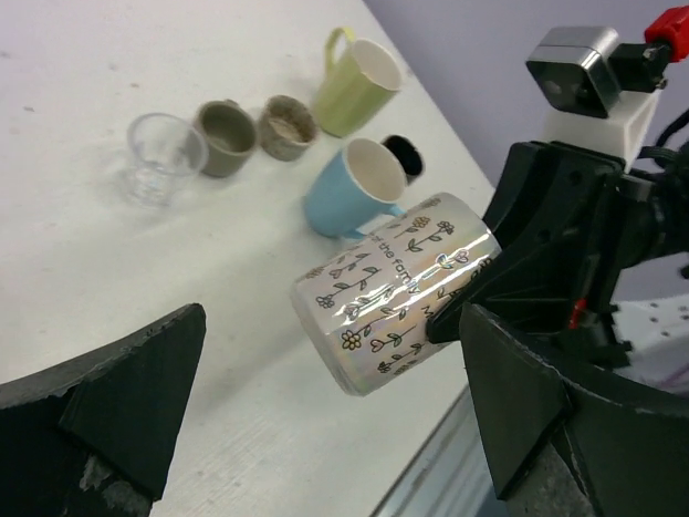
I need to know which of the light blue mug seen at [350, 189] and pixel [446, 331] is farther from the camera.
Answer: the light blue mug seen at [350, 189]
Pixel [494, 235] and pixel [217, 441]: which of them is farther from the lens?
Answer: pixel [217, 441]
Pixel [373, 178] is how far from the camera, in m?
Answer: 0.492 meters
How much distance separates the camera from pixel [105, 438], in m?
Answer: 0.087 meters
